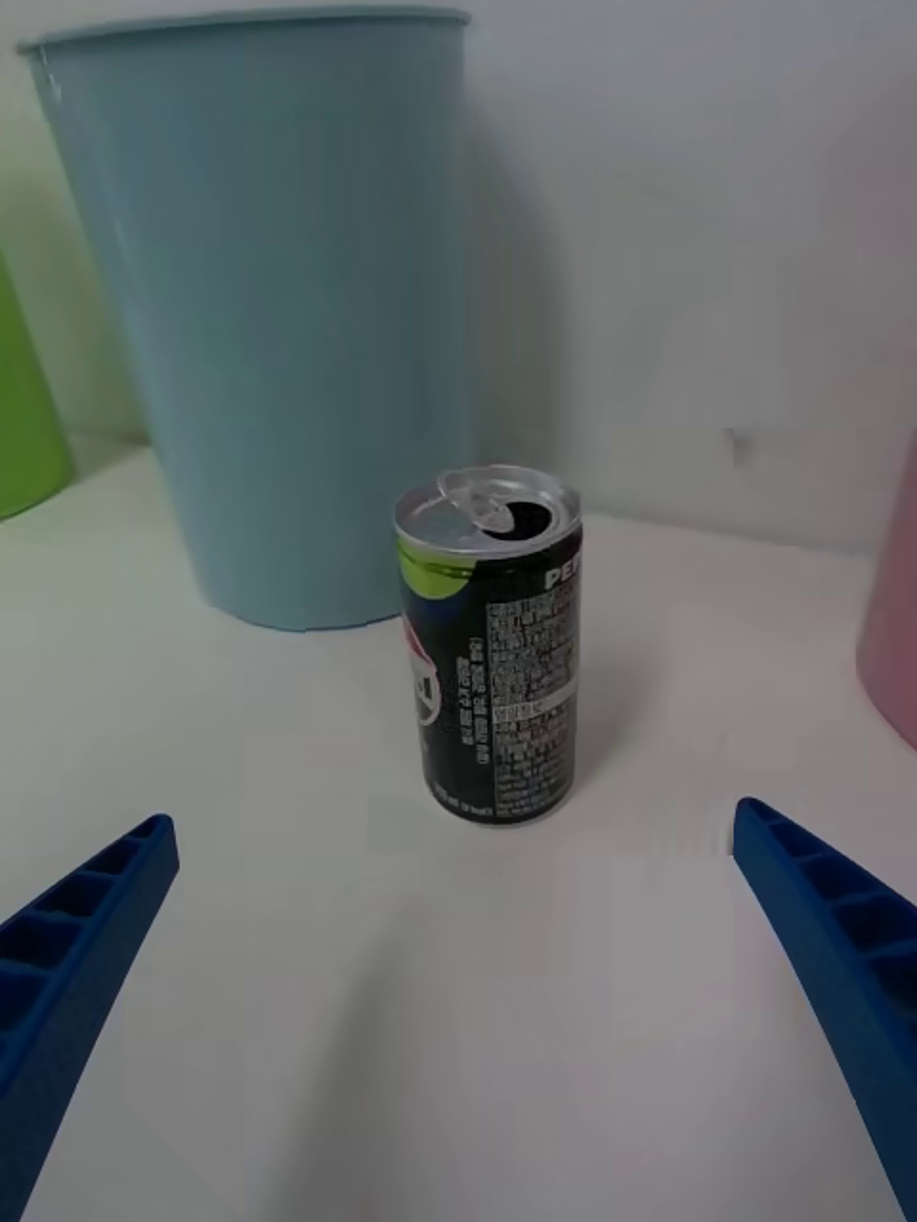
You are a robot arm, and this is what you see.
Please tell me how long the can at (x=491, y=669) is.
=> 0.111 m
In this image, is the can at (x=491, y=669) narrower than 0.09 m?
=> Yes
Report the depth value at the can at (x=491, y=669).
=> 0.203 m
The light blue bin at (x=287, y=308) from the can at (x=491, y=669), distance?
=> 0.152 m
